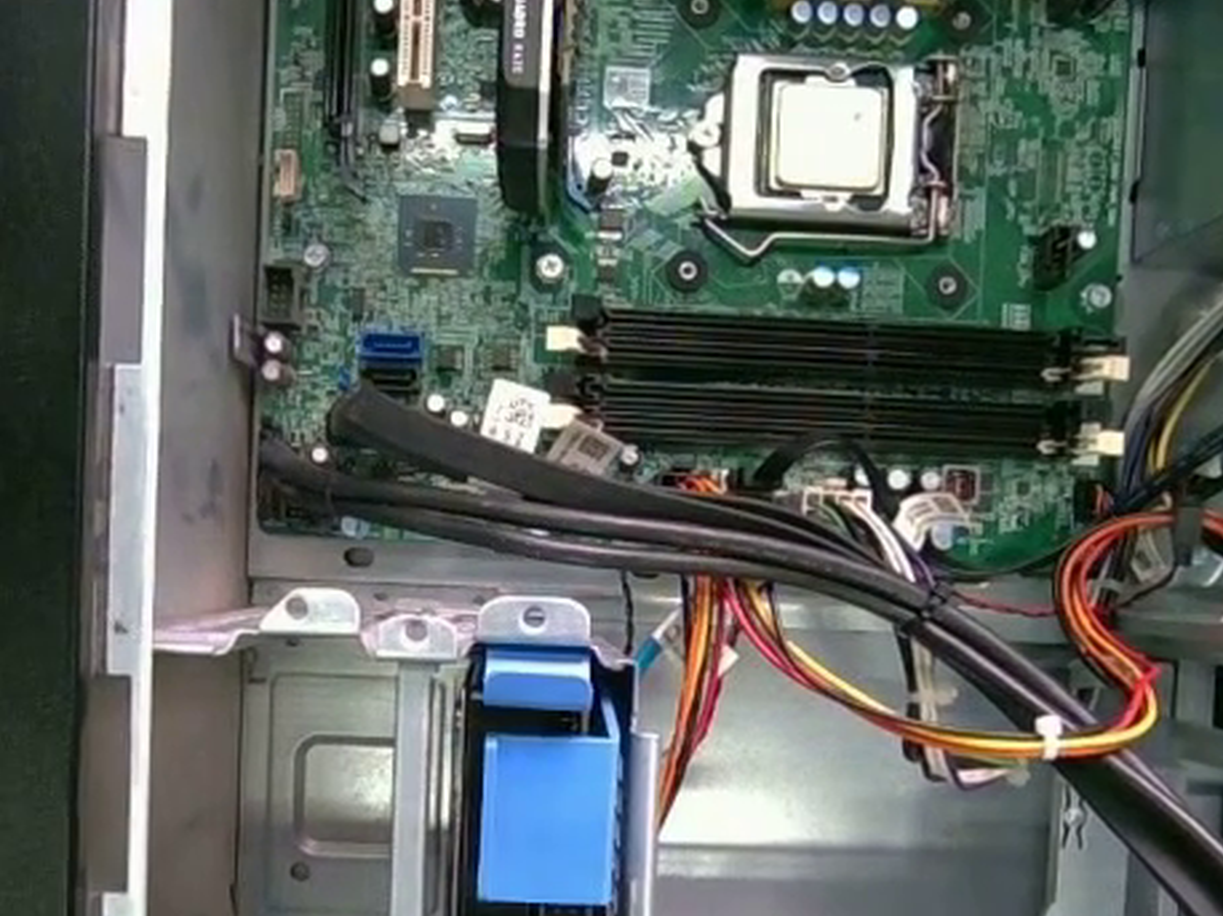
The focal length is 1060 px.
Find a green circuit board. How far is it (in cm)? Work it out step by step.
Location: (1040, 161)
Edges: (271, 205), (1122, 205)
Apparent size = 1122 − 271 = 851 px
True size ≈ 24.6 cm
Depth = focal length × true size / apparent size = 1060 × 24.6 / 851 = 30.6 cm
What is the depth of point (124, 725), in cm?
15.3
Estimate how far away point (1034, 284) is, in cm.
30.4
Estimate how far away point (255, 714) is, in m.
0.318
